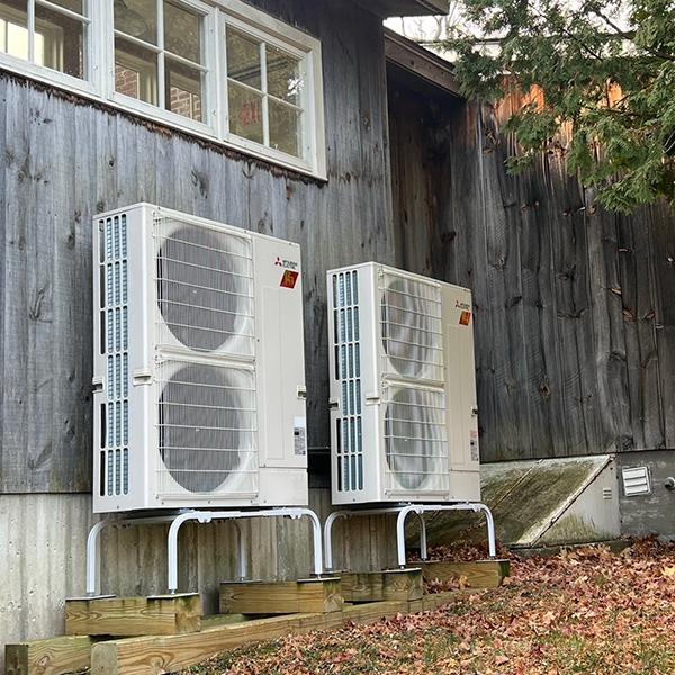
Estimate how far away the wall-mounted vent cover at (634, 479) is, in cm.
837.5
